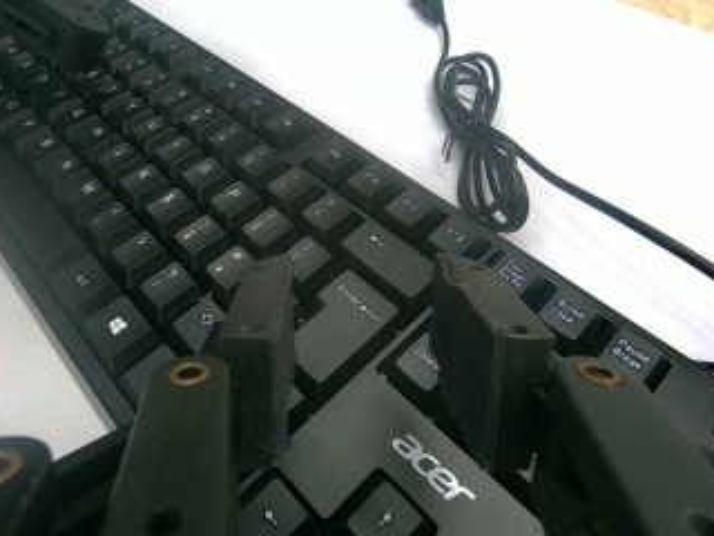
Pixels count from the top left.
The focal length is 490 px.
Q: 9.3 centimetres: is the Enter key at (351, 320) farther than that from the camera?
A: Yes.
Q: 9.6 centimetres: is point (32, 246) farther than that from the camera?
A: Yes.
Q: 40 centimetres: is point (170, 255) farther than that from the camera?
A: No.
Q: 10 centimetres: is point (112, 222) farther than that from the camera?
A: Yes.
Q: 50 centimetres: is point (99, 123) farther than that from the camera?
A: No.
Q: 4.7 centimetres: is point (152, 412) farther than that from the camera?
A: Yes.
